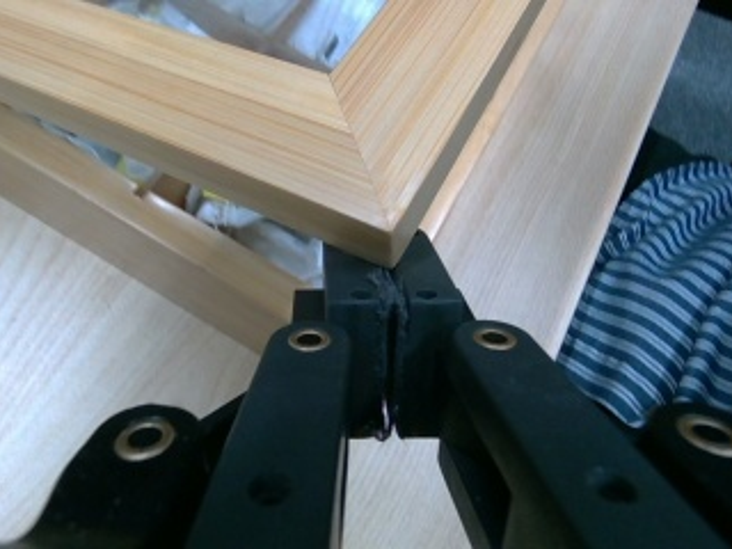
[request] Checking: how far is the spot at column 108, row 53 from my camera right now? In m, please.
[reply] Around 0.109 meters.
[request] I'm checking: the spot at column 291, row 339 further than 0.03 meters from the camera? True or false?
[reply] True
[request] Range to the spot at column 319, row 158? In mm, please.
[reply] Approximately 96 millimeters.
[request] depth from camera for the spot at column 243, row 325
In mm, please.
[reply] 173 millimeters.
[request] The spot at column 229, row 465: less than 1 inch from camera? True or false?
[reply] False
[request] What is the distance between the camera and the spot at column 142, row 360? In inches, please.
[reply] Roughly 7.6 inches from the viewpoint.
